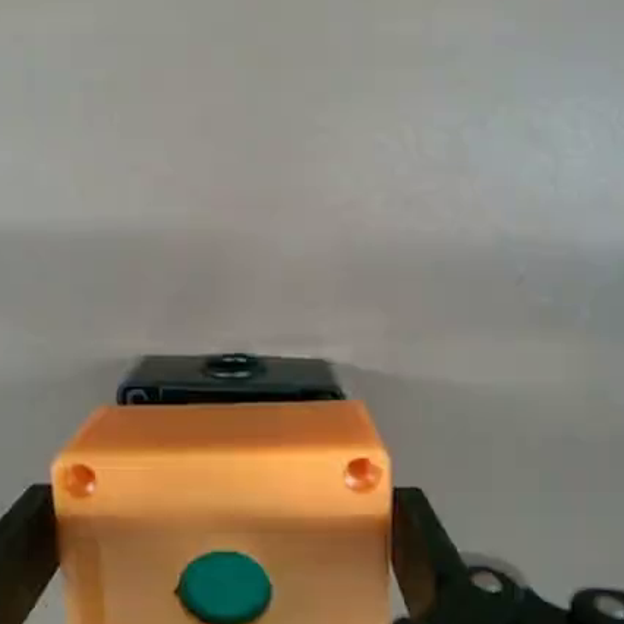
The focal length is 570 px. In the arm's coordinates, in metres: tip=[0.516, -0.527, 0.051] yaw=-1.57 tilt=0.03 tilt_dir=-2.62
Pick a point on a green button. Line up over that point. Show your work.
Green button: pixel (223, 588)
Where the gripper would land: (230, 495)
Offset right in the image ≈ 0.000 m
Offset up in the image ≈ -0.007 m
Image right, in the arm's axes = (cos(yaw), sin(yaw)) = (cos(-1.57), sin(-1.57)) = (0.001, -1.000)
Image up, in the arm's axes = (-sin(yaw), cos(yaw)) = (1.000, 0.001)
Move = offset right × image right + offset up × image up = 0.000 × (0.001, -1.000) + (-0.007) × (1.000, 0.001) = (-0.007, 0.000) m
New position = tip + move = (0.516, -0.527) + (-0.007, 0.000) = (0.509, -0.527) m
Distance to move = √((-0.007)² + 0.000²) = 0.007 m
Lined up before the move (within 0.02 m)? 0.007 < 0.02, so yes
